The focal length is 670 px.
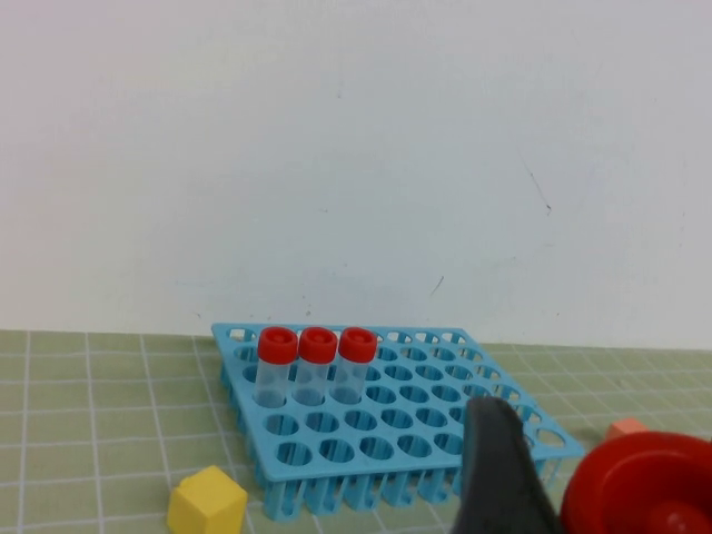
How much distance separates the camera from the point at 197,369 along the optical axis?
672 millimetres

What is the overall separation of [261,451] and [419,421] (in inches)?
6.34

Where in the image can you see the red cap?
(645,490)

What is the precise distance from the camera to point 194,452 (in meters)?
0.559

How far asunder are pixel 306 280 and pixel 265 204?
0.340 ft

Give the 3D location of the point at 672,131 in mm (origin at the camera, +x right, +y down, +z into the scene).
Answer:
(383, -172, 830)

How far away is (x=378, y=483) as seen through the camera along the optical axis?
1.752 ft

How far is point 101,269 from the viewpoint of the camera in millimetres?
665

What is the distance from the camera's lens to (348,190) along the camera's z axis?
71.4cm

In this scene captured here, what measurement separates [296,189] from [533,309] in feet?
1.216

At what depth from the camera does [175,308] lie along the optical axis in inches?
27.92

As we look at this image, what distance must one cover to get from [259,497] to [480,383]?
24.0 cm

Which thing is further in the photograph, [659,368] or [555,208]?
[659,368]

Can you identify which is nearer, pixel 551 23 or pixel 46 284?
pixel 46 284

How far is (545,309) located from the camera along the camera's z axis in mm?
888

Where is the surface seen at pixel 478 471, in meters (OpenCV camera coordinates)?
(0.015, 0.025, 0.087)

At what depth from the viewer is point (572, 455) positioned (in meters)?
0.570

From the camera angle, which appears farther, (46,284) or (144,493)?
(46,284)
